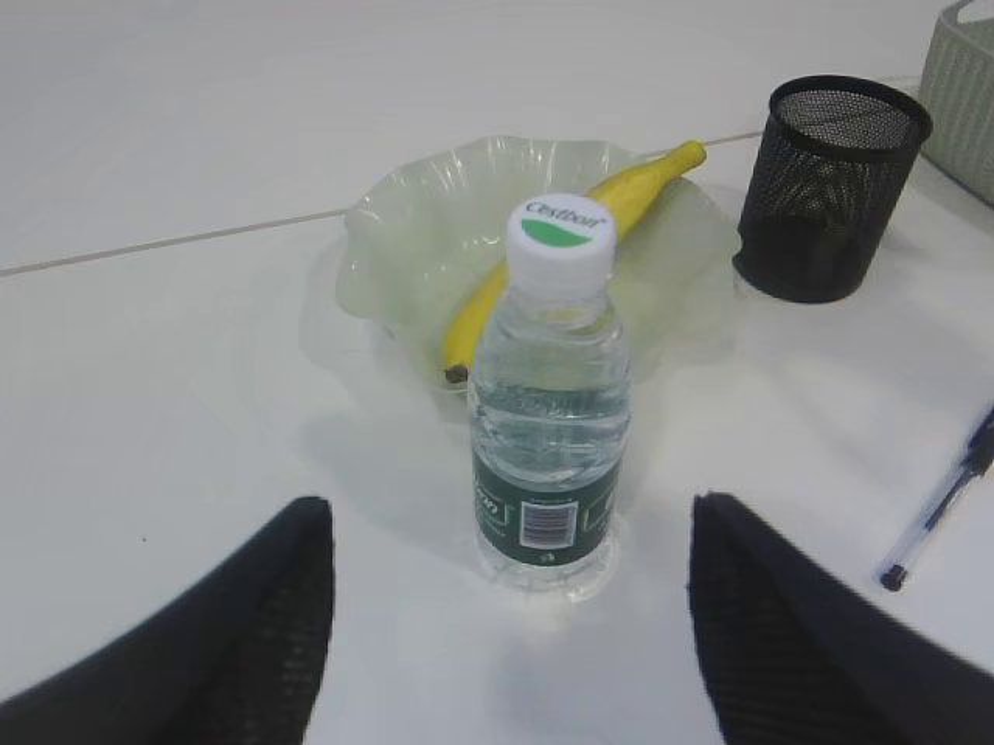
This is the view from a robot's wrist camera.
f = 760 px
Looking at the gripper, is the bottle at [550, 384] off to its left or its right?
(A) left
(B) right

(B)

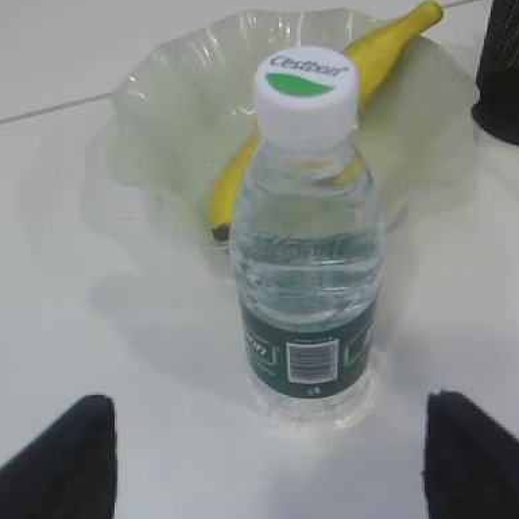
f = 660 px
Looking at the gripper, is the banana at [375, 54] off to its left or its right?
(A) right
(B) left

(A)

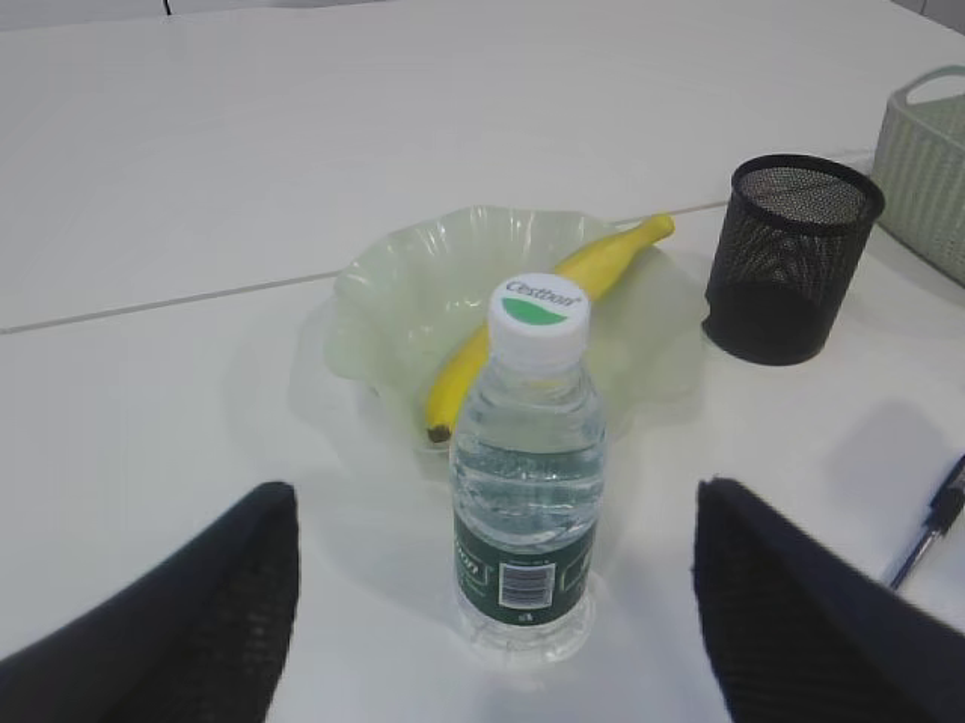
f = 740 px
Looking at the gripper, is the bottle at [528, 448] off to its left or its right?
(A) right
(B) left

(A)

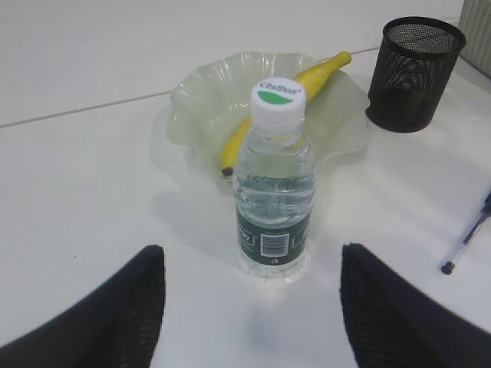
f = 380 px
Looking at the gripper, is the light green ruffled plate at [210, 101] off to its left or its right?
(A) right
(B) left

(B)

